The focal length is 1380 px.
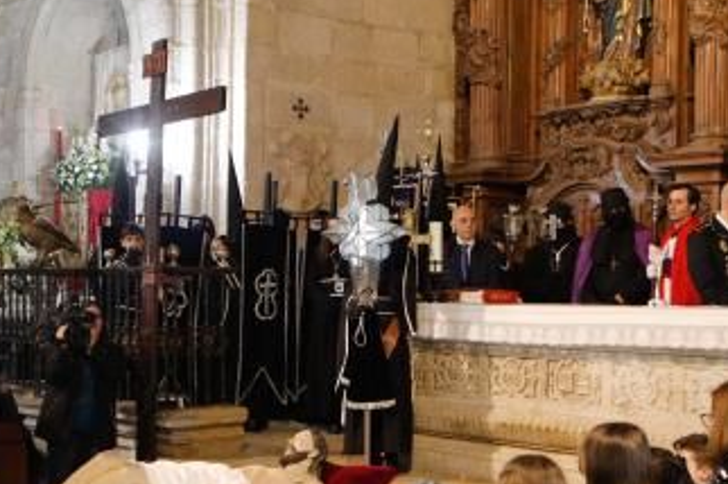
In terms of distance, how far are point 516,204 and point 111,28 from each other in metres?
5.40

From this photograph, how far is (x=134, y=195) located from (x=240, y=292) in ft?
6.41

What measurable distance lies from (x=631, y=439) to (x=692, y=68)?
8.67 m

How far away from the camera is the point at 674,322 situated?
24.9 ft

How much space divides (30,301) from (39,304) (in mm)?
237

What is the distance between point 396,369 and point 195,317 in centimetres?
184

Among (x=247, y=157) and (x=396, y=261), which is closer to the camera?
(x=396, y=261)

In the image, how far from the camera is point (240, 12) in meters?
12.2

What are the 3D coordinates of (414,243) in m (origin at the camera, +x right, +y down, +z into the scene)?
(0.32, 0.01, 9.01)

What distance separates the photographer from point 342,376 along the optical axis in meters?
8.91

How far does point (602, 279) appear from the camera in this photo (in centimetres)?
970

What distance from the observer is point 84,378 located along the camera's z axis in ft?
26.0

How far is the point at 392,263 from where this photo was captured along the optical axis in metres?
9.15

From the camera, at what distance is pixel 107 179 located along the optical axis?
529 inches

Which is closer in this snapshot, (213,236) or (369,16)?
(213,236)

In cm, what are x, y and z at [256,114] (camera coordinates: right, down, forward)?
(-95, -111, 1219)

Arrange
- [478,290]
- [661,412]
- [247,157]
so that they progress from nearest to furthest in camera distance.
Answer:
[661,412] < [478,290] < [247,157]

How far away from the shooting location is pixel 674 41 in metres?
11.9

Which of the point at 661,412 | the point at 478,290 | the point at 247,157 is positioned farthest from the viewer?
the point at 247,157

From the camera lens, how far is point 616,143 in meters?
12.1

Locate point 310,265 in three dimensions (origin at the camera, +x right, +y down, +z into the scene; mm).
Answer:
(-432, 194, 11137)

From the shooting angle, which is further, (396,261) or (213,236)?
(213,236)

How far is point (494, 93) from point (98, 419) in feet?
20.8
